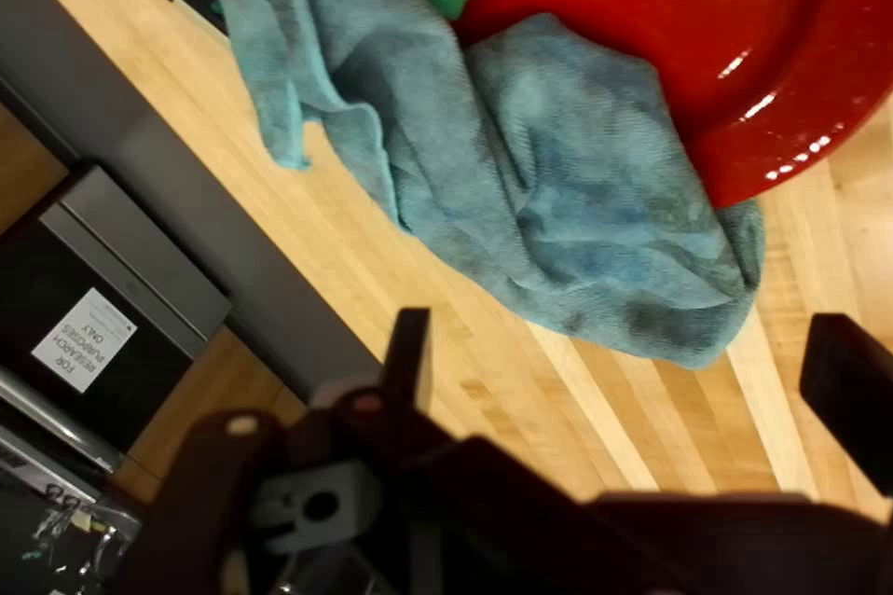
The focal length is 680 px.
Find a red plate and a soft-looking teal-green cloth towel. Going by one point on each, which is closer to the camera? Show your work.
Red plate: at (776, 13), depth ≈ 26.6 cm
Soft-looking teal-green cloth towel: at (506, 144), depth ≈ 32.1 cm
Depths: 26.6 < 32.1
Answer: red plate
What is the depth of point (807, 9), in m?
0.256
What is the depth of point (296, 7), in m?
0.238
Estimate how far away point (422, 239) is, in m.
0.393
